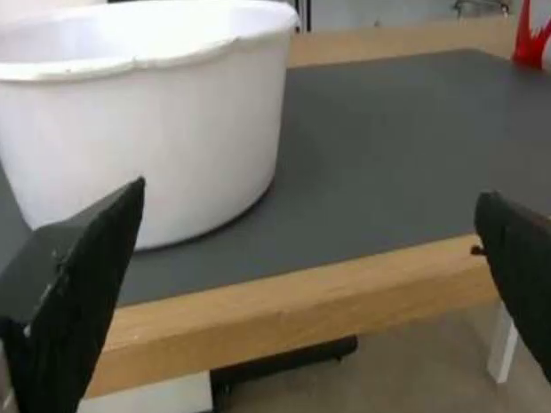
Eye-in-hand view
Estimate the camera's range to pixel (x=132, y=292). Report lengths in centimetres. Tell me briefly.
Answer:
The depth of pixel (x=132, y=292) is 25.0 cm.
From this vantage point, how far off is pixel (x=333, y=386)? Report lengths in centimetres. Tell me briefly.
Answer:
The distance from the camera to pixel (x=333, y=386) is 129.9 cm.
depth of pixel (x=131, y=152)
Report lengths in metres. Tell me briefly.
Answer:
Pixel (x=131, y=152) appears at a camera distance of 0.239 m.
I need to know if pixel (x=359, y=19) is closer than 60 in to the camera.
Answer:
Nope
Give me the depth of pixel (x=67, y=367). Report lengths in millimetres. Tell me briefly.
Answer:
Pixel (x=67, y=367) is at a depth of 88 mm.
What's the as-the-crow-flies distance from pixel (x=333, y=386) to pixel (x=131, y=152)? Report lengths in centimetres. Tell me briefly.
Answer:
Pixel (x=333, y=386) and pixel (x=131, y=152) sit about 117.2 cm from each other.
